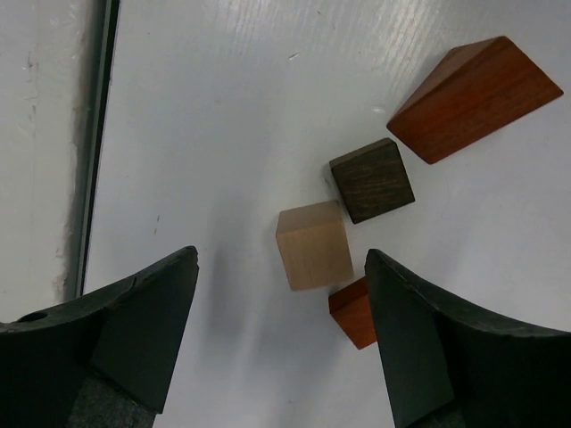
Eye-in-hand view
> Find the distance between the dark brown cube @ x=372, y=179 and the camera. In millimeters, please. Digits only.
155
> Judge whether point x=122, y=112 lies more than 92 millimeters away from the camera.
yes
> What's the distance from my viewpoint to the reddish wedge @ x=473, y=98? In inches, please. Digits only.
5.0
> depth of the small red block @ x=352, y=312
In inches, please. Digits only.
7.0
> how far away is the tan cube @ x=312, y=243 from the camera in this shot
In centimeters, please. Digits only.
15.0
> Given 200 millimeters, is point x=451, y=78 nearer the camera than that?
yes
